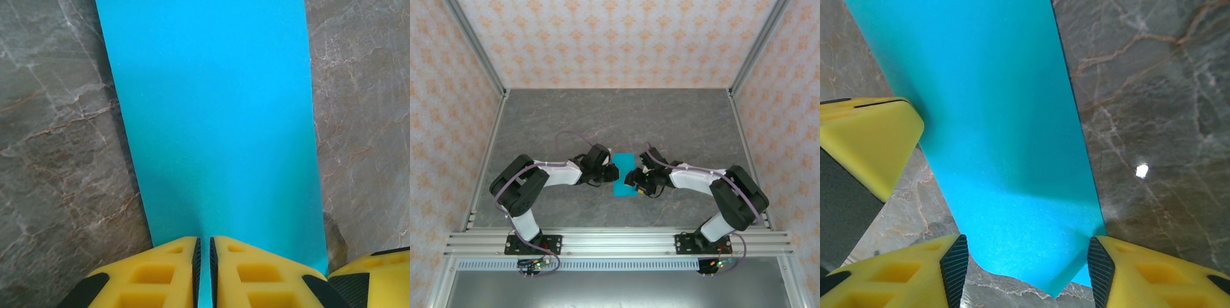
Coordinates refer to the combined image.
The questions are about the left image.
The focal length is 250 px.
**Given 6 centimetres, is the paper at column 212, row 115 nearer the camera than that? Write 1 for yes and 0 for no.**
0

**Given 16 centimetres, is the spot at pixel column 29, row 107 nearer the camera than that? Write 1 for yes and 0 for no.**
1

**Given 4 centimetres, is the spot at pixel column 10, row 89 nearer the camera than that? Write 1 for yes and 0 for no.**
0

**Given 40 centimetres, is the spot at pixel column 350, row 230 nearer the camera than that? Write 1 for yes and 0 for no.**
1

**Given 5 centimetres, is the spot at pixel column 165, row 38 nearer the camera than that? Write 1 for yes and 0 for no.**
0

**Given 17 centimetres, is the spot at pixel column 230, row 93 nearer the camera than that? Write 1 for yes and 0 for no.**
1

